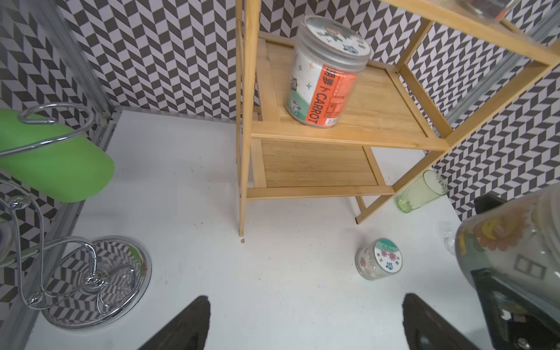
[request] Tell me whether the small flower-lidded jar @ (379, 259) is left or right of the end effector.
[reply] right
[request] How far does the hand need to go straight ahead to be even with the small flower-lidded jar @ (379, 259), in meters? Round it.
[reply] 0.27 meters
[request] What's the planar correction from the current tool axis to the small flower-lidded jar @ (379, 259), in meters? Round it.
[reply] right by 0.18 meters, down by 0.25 meters
